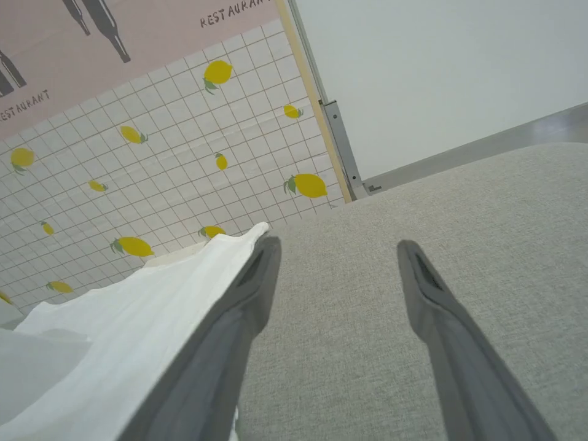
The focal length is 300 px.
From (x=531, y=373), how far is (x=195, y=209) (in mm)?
906

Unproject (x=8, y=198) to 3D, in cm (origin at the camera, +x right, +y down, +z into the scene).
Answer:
(-82.8, -6.4, 93.5)

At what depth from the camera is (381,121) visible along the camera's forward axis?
0.984 meters

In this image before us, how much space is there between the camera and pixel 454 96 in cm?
93.4

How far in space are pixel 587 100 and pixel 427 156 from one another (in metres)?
0.586

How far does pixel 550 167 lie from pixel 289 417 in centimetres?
35.5

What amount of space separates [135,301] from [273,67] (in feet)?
1.984

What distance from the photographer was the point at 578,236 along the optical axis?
0.211 metres

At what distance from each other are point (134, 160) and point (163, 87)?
0.222 metres

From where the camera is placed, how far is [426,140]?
1010mm

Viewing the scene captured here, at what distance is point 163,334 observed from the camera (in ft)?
0.951

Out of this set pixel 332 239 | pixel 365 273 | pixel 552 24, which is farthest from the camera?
pixel 552 24

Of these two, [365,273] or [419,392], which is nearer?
[419,392]

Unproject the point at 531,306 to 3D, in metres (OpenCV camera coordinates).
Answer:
(0.156, 0.057, 0.179)

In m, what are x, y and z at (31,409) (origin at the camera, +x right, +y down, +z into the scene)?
(-0.222, 0.160, 0.266)

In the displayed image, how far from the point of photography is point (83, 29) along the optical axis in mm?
714

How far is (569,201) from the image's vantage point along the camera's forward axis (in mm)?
246

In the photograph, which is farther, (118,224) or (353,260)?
(118,224)

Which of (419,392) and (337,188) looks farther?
(337,188)

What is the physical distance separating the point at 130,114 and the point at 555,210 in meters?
0.897

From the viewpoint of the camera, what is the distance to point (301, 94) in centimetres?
76.2

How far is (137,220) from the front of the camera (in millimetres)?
966

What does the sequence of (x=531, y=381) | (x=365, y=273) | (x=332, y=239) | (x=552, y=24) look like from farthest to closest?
(x=552, y=24) > (x=332, y=239) > (x=365, y=273) > (x=531, y=381)
